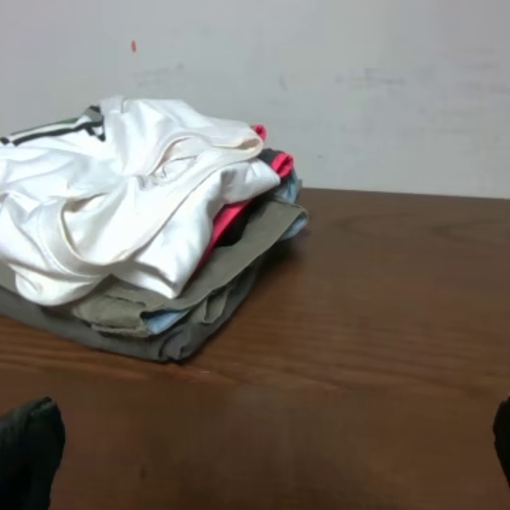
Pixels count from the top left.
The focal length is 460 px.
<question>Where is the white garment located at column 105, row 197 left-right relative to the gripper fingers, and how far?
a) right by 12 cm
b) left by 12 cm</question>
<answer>b</answer>
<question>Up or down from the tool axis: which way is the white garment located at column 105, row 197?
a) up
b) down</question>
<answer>b</answer>
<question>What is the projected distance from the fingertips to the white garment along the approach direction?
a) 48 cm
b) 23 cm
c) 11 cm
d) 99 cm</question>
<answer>b</answer>
